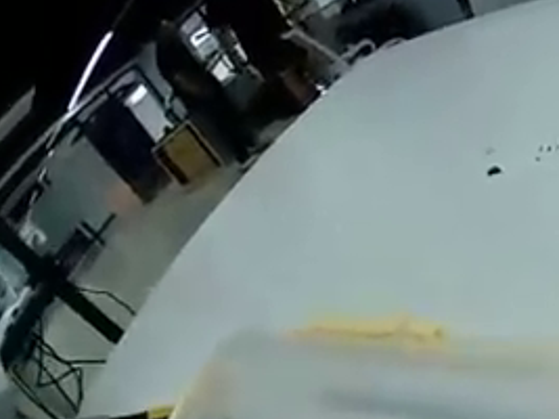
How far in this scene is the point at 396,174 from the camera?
0.397 metres

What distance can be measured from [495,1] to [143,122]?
5336 millimetres

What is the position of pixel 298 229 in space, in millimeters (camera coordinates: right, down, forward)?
(19, 20, 438)

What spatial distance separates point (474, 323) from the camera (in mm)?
203

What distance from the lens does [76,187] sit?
562.8 cm

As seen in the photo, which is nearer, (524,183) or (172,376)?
(524,183)

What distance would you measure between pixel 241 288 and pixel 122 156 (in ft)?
18.640

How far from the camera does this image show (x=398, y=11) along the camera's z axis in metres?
3.657

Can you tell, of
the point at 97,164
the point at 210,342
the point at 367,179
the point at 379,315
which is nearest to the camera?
the point at 379,315

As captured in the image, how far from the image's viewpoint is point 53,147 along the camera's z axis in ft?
18.004

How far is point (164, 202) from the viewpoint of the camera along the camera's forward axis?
5.401 m

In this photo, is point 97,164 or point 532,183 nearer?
point 532,183

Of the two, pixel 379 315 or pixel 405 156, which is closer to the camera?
pixel 379 315

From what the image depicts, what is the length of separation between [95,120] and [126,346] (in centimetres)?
569.1

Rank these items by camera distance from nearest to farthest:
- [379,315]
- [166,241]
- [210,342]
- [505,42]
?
[379,315]
[210,342]
[505,42]
[166,241]

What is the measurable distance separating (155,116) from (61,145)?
140.4cm

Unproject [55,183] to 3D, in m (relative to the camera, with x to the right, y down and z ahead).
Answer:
(-3.133, -0.517, 5.564)

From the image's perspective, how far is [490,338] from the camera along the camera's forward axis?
0.188m

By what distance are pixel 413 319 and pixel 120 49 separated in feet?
19.436

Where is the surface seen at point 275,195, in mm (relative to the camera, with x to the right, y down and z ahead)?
(-6, -17, 571)

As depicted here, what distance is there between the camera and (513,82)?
1.358ft

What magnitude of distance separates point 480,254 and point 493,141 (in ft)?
0.464

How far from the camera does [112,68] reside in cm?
535.6
